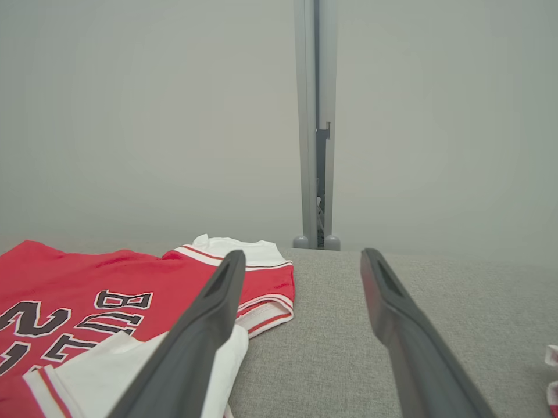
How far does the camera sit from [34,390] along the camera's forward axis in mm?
178

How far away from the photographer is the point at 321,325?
0.250 meters

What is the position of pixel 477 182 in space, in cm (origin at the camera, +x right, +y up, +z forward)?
(41.1, 5.6, 56.7)

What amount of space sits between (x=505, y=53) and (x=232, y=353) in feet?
2.118

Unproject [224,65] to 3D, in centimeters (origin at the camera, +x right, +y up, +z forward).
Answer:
(-11.0, 29.2, 61.2)

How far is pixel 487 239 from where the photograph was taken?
0.599m

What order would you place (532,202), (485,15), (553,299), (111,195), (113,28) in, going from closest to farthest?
(553,299) → (485,15) → (532,202) → (113,28) → (111,195)

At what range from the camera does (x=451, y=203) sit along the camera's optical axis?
0.594 metres

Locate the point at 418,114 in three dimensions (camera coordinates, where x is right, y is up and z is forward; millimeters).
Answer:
(274, 187, 557)

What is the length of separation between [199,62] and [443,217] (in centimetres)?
61.6

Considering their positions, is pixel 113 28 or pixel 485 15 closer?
pixel 485 15

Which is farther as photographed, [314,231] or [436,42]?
[314,231]

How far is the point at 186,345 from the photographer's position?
6.8 centimetres

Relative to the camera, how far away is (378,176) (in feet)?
2.014

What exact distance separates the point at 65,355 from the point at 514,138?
29.12 inches

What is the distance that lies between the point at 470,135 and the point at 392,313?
23.86 inches

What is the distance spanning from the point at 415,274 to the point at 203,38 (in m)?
0.593

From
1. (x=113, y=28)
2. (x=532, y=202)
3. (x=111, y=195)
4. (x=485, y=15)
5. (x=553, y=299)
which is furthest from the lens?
(x=111, y=195)

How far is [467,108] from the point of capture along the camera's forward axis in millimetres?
531

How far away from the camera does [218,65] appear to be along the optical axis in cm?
61.5

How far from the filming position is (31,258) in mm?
395

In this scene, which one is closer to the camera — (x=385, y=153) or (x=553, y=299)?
(x=553, y=299)

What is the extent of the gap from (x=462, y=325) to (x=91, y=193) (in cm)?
86.4
